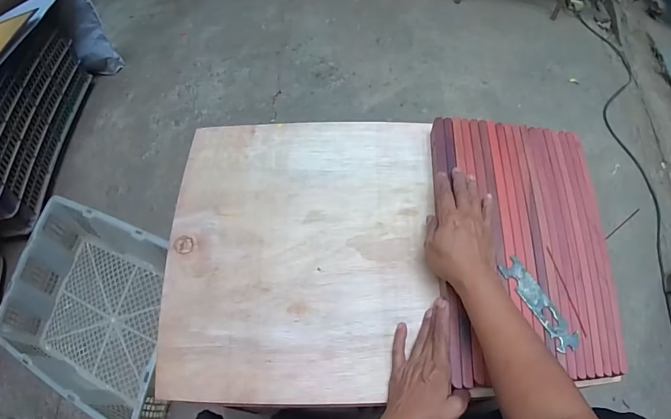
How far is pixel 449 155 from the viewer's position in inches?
21.46

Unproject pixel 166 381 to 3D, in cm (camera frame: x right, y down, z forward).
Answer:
(-21.7, 19.5, 44.6)

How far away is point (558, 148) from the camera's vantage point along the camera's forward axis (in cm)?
55.1

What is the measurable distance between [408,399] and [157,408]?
0.571 metres

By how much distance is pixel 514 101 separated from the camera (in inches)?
41.89

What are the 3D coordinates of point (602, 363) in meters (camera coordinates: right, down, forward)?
(0.317, 0.177, 0.395)

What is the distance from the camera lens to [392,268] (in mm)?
507

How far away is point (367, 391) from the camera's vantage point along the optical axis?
1.420 feet

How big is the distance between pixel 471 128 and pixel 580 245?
226 millimetres

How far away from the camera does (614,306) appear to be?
0.429m

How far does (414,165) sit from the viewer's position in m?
0.579

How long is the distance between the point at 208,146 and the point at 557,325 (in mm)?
547

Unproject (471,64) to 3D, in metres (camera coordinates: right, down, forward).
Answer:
(0.379, -0.444, 1.135)

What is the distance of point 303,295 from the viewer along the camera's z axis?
498 mm

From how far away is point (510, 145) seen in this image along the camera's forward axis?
55.3cm
